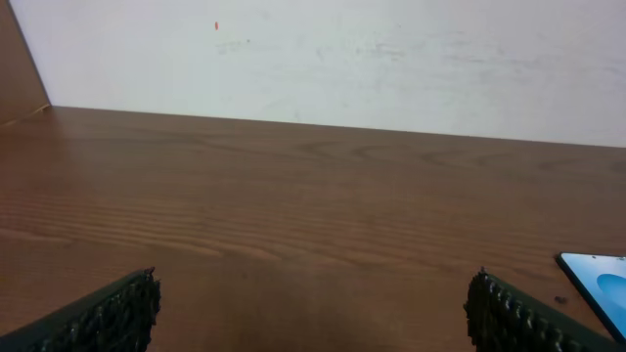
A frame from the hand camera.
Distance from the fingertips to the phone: 36.9cm.
